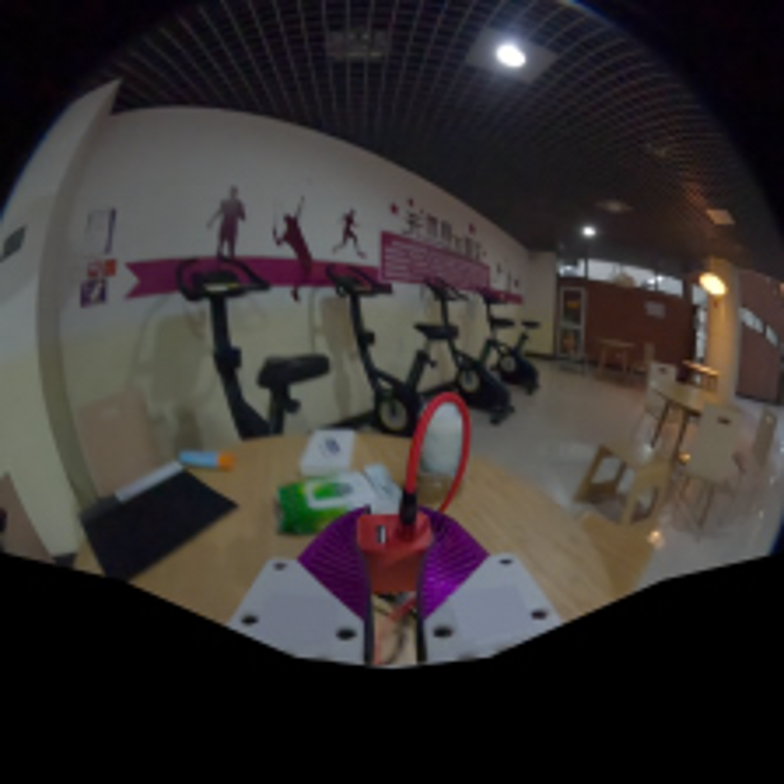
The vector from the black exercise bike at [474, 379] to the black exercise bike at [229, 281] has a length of 2666 mm.
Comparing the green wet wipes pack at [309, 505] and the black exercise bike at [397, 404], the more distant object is the black exercise bike.
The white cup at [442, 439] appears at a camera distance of 537 mm.
